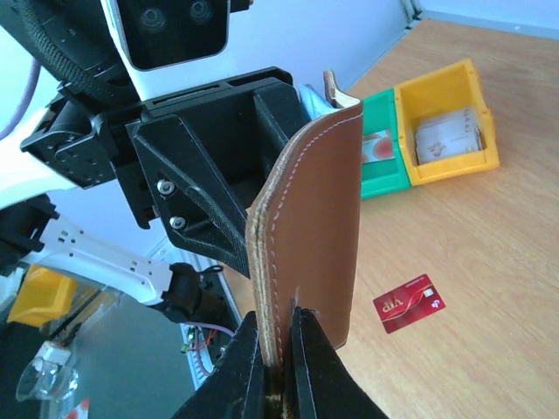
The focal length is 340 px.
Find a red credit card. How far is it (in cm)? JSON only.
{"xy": [414, 300], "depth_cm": 46.7}
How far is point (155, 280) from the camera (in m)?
0.529
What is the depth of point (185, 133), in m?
0.139
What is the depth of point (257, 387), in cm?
6.0
